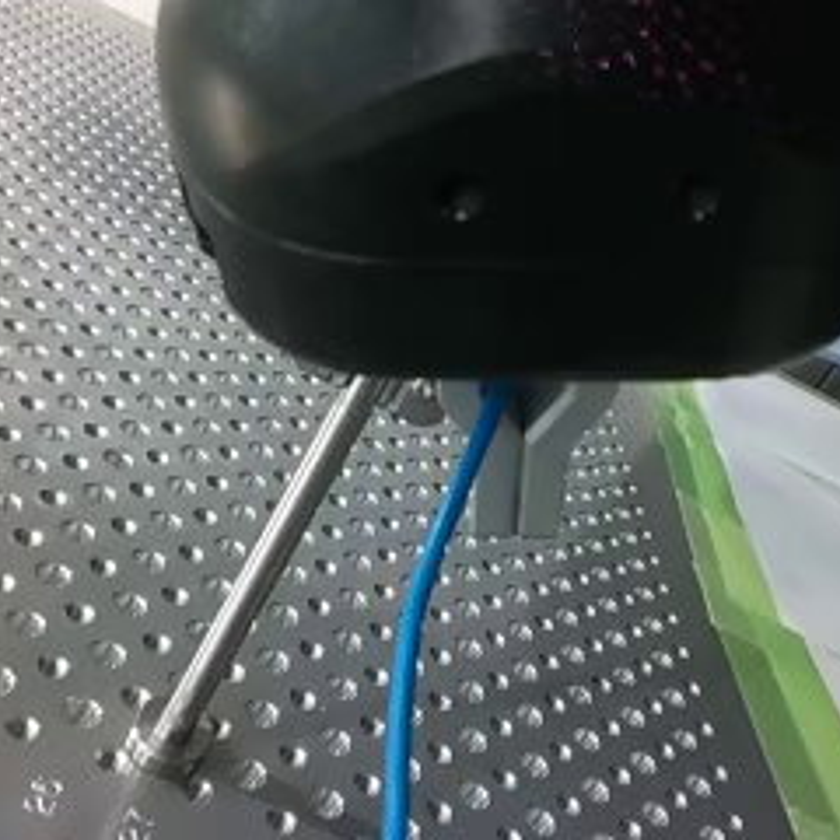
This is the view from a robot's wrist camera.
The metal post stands 100 mm high.
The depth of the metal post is 237 mm.
